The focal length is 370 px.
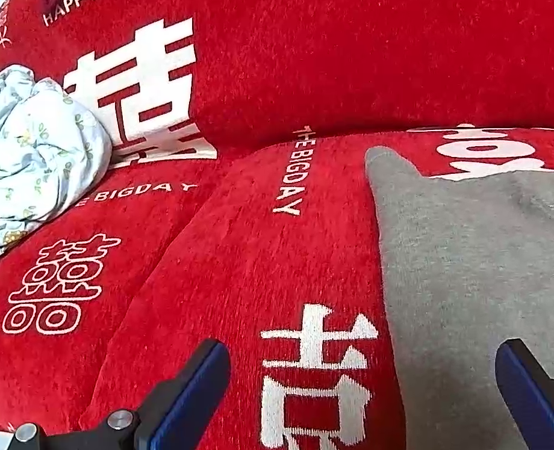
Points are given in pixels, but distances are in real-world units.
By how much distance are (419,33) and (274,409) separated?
19.31 inches

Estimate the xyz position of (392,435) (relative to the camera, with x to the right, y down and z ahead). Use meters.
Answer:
(0.069, 0.138, 0.206)

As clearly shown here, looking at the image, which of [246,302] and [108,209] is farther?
[108,209]

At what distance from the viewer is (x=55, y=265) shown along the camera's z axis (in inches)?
18.63

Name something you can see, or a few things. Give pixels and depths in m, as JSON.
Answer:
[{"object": "red printed sofa seat", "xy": [250, 264], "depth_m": 0.356}]

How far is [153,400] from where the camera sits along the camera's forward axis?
8.5 centimetres

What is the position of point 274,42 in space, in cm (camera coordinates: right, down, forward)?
(-1.6, -27.9, 52.7)

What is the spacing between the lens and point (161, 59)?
2.010 feet

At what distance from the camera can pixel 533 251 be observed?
0.658 ft

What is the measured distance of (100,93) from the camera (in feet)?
2.191

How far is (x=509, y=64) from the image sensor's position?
1.371 ft

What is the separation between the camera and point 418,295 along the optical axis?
0.206 metres

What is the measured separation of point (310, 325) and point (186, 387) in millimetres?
201

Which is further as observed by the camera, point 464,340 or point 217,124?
point 217,124

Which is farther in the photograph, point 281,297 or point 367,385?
point 281,297

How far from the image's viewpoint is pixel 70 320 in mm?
390

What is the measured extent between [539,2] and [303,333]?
543mm

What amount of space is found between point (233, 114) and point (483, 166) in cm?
38.9
